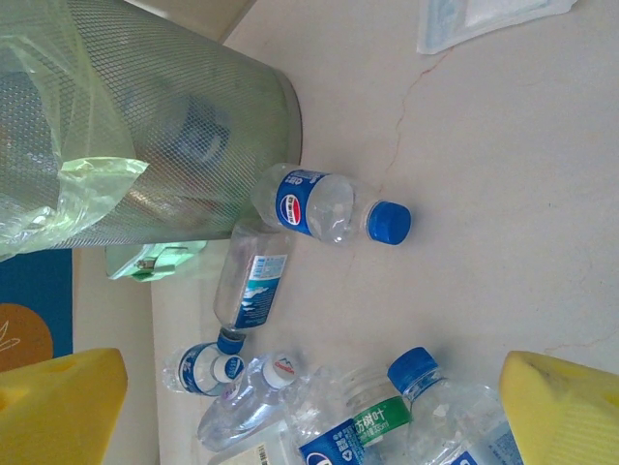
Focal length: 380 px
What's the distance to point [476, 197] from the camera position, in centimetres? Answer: 25.7
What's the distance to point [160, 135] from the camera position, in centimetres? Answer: 30.0
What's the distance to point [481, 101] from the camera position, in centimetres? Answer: 25.7
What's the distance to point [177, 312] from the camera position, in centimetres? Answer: 65.1
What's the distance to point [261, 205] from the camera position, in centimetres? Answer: 35.7
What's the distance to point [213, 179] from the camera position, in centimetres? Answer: 34.7
